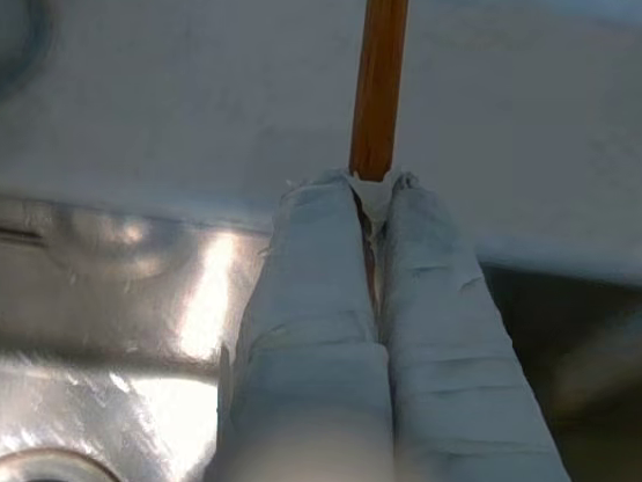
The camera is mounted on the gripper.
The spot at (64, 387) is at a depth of 41.5 centimeters.
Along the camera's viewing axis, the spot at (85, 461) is 40.2 centimeters out.
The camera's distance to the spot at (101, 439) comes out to 40.7 centimeters.
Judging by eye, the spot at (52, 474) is 39.8 centimeters from the camera.
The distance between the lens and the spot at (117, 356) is 40.9 centimeters.
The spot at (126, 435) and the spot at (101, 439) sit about 1.4 centimeters from each other.
